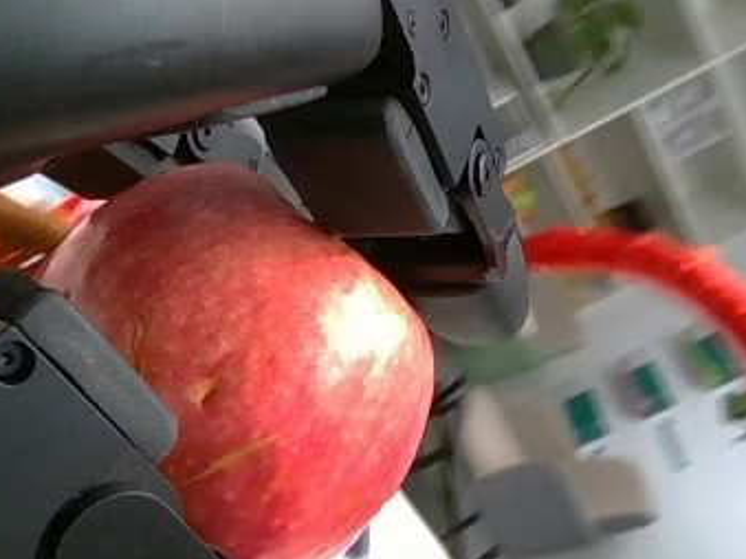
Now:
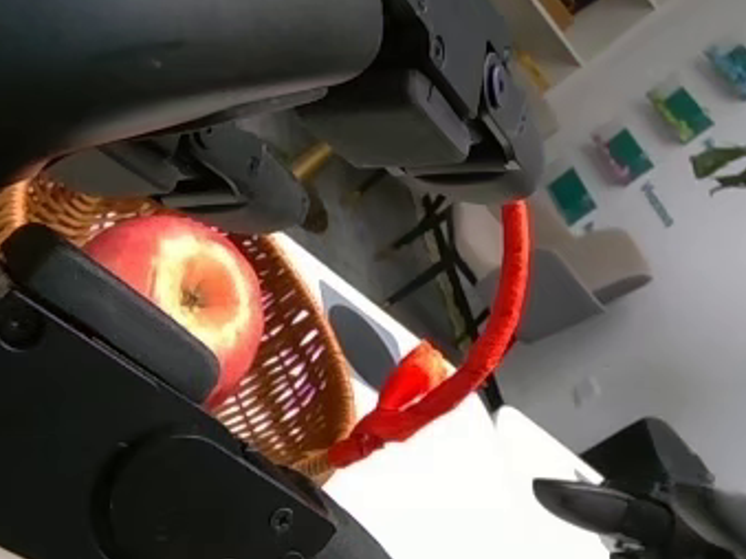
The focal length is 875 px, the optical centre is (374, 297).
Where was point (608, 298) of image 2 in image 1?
[606, 530]
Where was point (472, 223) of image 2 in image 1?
[479, 419]
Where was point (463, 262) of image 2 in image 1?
[462, 458]
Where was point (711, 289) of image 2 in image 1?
[718, 546]
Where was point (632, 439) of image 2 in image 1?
out of view
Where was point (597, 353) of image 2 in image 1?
out of view
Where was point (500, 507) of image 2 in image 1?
out of view
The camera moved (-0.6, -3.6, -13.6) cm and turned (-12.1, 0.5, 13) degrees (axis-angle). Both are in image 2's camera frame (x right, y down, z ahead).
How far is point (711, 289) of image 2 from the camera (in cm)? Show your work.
Match in image 1: (718, 546)
Lens distortion: small
Without the rotation = (718, 546) rotated by (12.1, -0.5, -13) degrees = (725, 277)
Parallax in x = 725 - 711 = 14 px
Pixels from centre = 725 - 374 = 351 px
Depth = (focal length * move right - pixels from centre * move ahead) / parallax = (875 * (-0.6) - 351 * (-13.6)) / 14 = (-525 - (-4773.6)) / 14 = 4248.6 / 14 = 303.5 cm
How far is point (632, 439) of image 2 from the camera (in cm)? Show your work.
Match in image 1: out of view, so can't triangulate
Depth ≈ 244.4 cm
